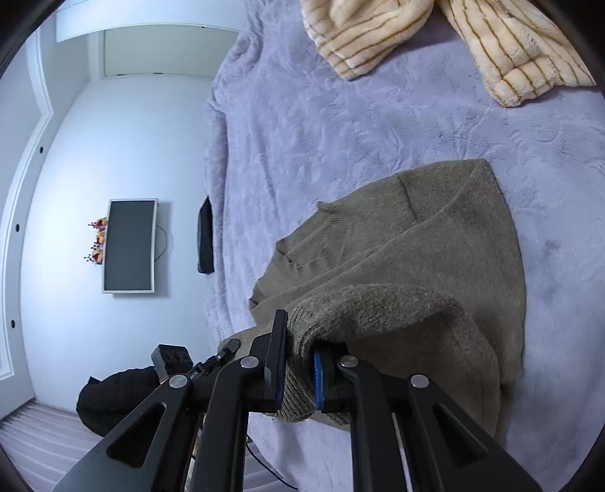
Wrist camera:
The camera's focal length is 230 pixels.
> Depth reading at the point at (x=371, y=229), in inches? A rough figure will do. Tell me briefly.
Estimated at 9 inches.
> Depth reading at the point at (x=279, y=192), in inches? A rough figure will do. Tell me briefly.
Estimated at 15 inches.
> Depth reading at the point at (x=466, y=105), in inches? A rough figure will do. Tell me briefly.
Estimated at 5 inches.
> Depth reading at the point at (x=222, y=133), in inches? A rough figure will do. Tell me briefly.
Estimated at 33 inches.
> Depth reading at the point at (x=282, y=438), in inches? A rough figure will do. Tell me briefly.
Estimated at 15 inches.
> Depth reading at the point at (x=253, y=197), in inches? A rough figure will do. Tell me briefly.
Estimated at 20 inches.
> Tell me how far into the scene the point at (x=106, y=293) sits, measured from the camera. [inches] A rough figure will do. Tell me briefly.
Approximately 52 inches.
